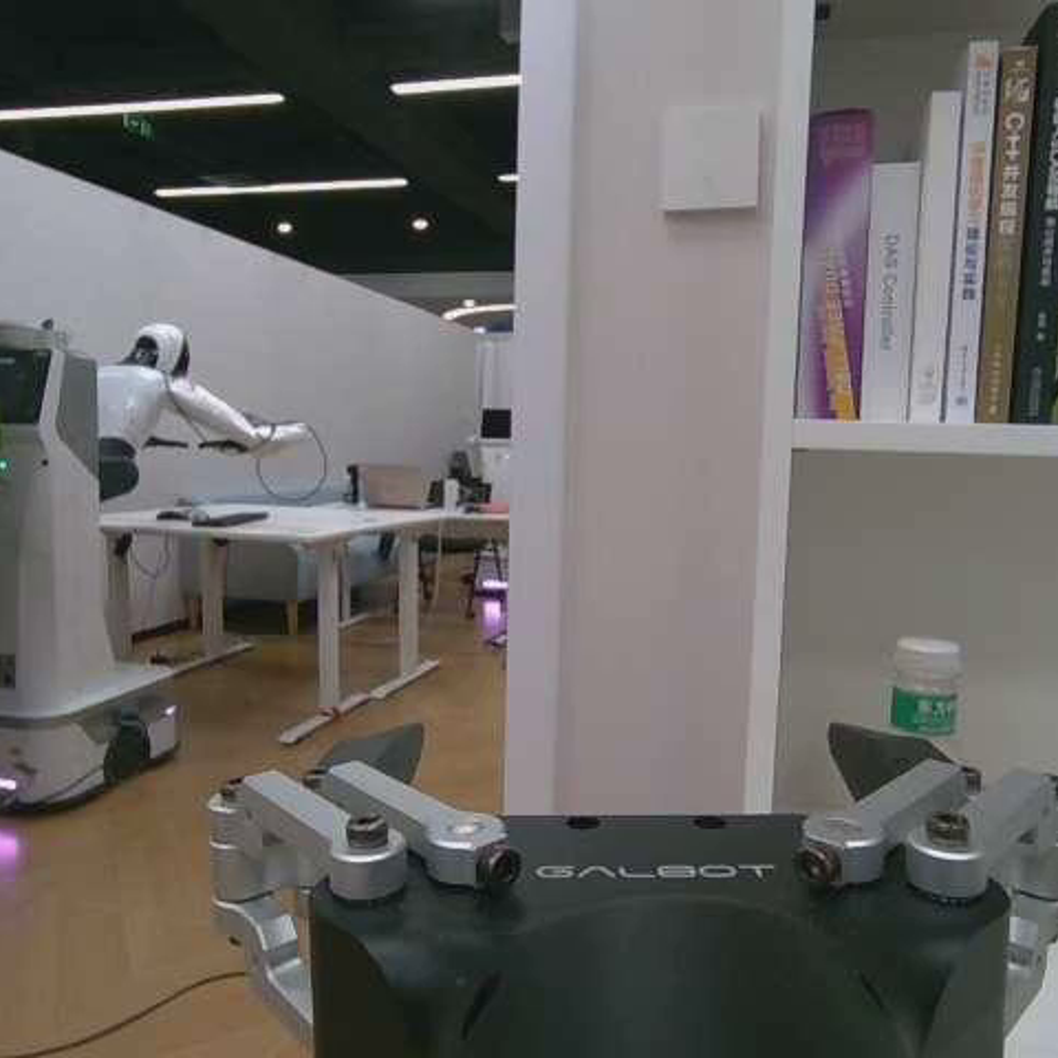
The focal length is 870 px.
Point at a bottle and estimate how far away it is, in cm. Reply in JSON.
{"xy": [924, 662], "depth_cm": 54.9}
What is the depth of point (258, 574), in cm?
435.1
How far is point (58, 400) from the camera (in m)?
2.306
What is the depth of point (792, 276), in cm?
52.5
